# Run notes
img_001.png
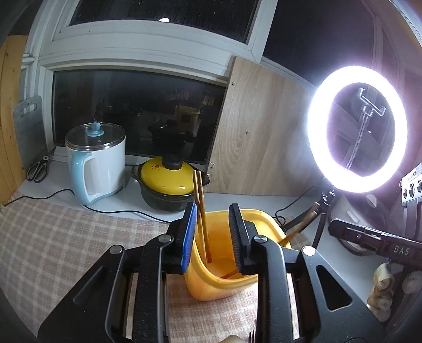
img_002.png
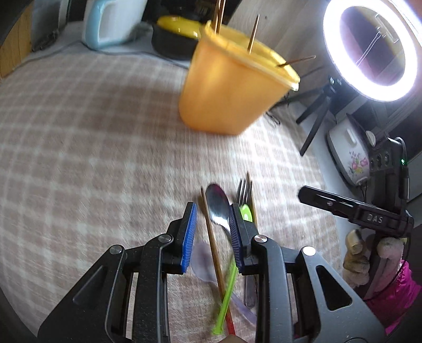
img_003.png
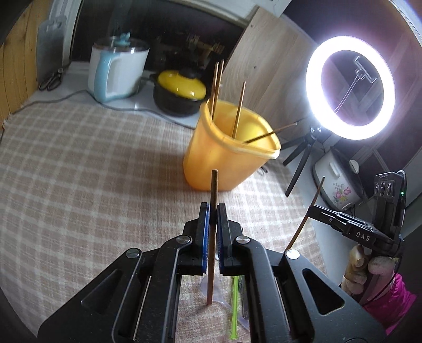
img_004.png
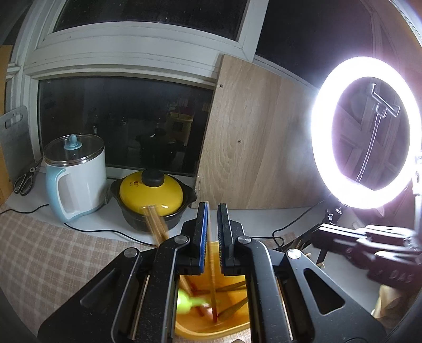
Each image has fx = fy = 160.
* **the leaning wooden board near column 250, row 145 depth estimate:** 42 cm
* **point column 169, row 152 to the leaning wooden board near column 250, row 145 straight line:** 25 cm
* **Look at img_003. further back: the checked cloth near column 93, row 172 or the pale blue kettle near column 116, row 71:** the pale blue kettle
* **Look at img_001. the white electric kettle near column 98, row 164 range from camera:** 29 cm
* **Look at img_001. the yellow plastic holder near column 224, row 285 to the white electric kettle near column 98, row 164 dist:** 33 cm
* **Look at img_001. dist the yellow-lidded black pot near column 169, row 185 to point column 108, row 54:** 39 cm
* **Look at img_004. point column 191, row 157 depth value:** 52 cm
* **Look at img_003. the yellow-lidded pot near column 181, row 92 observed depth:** 37 cm
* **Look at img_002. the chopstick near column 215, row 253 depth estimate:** 17 cm
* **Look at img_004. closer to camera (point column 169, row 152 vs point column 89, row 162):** point column 89, row 162
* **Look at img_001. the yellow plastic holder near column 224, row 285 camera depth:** 14 cm
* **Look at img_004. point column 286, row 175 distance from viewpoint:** 49 cm
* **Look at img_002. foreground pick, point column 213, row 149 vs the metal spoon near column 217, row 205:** the metal spoon near column 217, row 205
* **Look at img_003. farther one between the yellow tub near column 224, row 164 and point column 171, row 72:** point column 171, row 72
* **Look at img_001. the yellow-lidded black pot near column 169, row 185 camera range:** 35 cm
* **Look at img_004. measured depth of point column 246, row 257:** 7 cm
